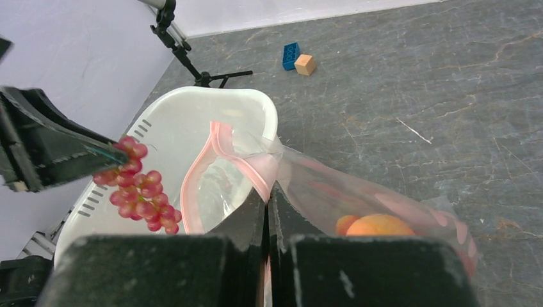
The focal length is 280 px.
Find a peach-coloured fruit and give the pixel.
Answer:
(378, 225)

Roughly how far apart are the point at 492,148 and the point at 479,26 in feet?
0.81

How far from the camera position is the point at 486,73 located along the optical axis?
0.42 m

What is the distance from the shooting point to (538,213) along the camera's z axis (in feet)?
1.02

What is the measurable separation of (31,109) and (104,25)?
65.4 cm

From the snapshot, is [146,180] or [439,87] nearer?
[146,180]

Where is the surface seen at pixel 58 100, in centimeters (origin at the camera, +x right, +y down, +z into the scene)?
(-54.8, -13.9, 70.9)

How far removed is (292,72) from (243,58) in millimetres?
179

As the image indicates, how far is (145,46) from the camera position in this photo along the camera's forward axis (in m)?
0.88

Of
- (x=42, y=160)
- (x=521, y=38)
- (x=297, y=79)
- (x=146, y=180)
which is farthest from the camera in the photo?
(x=297, y=79)

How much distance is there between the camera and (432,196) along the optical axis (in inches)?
14.44

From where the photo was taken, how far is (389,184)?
39.8 cm

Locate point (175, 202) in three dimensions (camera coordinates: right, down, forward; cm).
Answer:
(-18.8, 9.6, 55.2)

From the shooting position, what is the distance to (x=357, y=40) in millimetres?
579

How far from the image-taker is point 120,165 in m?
0.30

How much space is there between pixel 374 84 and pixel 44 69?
0.77 metres

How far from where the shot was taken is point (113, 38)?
0.80 m

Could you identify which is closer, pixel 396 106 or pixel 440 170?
pixel 440 170

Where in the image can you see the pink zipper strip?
(198, 173)
